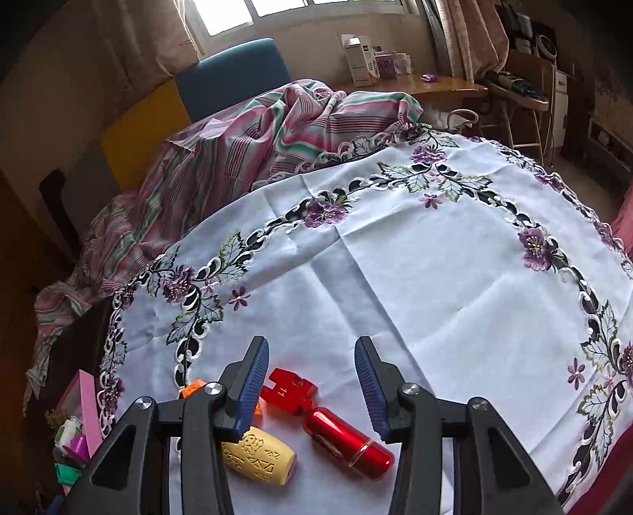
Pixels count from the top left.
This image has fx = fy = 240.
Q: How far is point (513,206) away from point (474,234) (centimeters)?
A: That's roughly 9.6 cm.
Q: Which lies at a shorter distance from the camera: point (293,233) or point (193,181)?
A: Point (293,233) is nearer the lens.
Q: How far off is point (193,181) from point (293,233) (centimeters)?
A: Just about 34.9 cm.
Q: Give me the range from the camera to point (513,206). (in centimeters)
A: Estimated at 22.9 cm.
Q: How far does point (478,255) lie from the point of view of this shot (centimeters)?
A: 20.9 cm.
